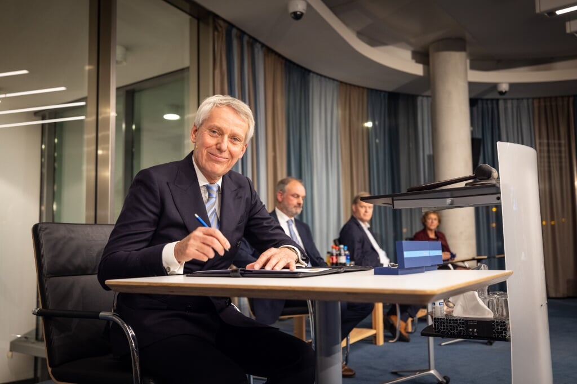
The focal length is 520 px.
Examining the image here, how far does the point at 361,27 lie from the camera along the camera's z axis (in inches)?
250

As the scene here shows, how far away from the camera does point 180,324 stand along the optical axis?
58.4 inches

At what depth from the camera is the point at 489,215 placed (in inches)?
308

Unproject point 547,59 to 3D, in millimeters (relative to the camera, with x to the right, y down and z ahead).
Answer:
(3748, -1917, 7539)

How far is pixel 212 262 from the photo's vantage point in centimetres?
165

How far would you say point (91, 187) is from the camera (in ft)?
12.1

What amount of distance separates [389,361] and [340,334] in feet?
8.22

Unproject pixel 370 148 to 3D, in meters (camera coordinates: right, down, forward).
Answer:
(1.15, -0.61, 7.30)

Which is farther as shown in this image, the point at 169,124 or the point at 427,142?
the point at 427,142

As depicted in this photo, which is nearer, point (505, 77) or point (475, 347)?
point (475, 347)

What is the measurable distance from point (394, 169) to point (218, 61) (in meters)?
3.56

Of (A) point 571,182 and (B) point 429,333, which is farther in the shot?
(A) point 571,182

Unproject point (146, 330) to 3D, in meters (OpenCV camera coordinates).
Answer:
(-0.40, 0.39, 1.46)

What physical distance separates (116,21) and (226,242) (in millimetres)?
3192

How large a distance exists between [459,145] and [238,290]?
5.60 metres

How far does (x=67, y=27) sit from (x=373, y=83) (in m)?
4.49

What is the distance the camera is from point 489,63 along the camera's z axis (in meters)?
7.64

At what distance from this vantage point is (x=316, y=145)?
21.1ft

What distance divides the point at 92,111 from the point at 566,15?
15.7 feet

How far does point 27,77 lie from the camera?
10.6ft

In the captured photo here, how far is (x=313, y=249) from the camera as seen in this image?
13.5ft

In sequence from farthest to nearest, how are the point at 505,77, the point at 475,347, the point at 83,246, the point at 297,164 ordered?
the point at 505,77 > the point at 297,164 > the point at 475,347 > the point at 83,246

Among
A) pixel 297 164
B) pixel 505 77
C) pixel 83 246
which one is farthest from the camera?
pixel 505 77
